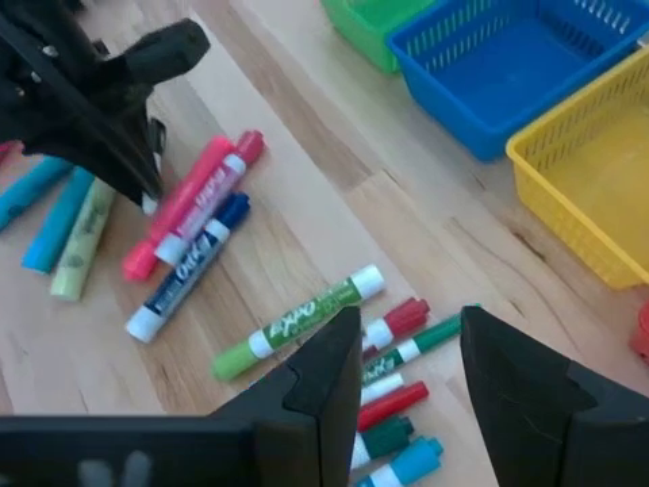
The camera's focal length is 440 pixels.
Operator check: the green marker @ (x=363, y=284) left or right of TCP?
For the green marker @ (x=363, y=284), it's left.
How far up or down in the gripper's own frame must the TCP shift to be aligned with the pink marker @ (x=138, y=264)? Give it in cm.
The gripper's vertical error to the pink marker @ (x=138, y=264), expressed in its own frame, is 6.4 cm down.
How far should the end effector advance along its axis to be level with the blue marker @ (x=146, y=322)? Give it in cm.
15.3 cm along the approach axis.
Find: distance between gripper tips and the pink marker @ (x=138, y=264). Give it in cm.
26.2 cm, roughly.
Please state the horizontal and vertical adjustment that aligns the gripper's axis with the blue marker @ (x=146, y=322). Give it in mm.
You'd move 156 mm to the left and 91 mm down.
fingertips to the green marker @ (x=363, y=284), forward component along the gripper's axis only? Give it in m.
I'd say 0.155 m.
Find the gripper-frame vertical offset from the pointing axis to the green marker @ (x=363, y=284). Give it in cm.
Go 6.5 cm down.
